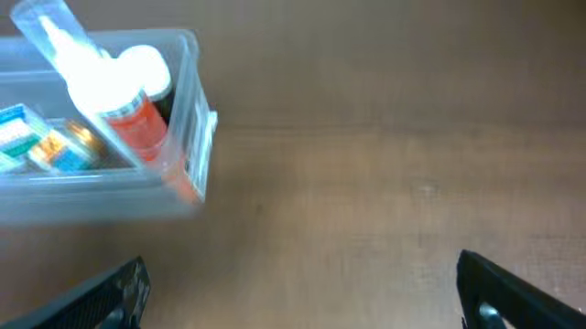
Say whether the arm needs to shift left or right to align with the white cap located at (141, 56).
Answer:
Left.
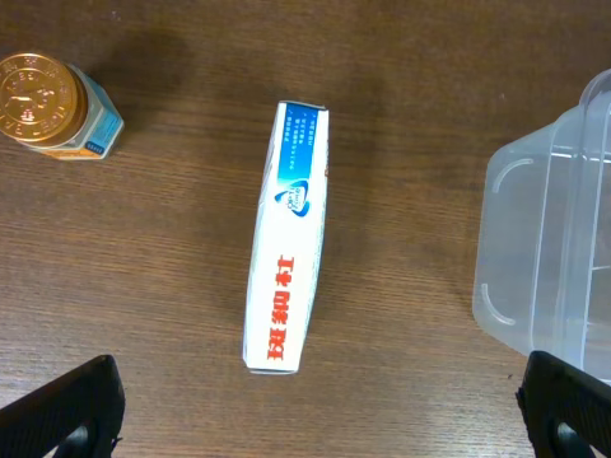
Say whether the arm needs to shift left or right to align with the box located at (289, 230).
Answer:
Left.
